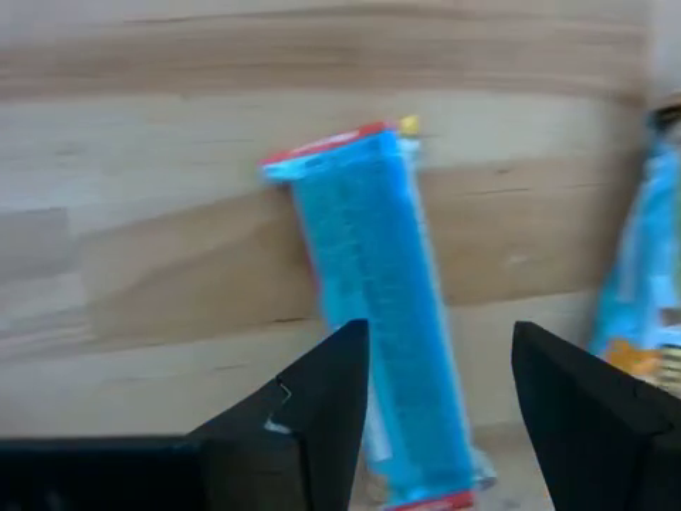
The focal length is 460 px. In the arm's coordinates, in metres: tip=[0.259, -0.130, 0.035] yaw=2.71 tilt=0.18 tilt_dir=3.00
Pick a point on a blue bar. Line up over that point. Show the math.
Blue bar: at (373, 284)
Spot straight below the gripper: (428, 315)
Offset right in the image ≈ -0.015 m
Offset up in the image ≈ 0.008 m
Image right, in the arm's axes = (cos(yaw), sin(yaw)) = (cos(2.71), sin(2.71)) = (-0.908, 0.418)
Image up, in the arm's axes = (-sin(yaw), cos(yaw)) = (-0.418, -0.908)
Move = offset right · image right + offset up · image up = -0.015 · (-0.908, 0.418) + 0.008 · (-0.418, -0.908) = (0.010, -0.014) m
New position = tip + move = (0.259, -0.130) + (0.010, -0.014) = (0.269, -0.144) m
Length of the move = √(0.010² + (-0.014)²) = 0.017 m
Lined up before moving (within 0.02 m)? 0.017 < 0.02, so yes
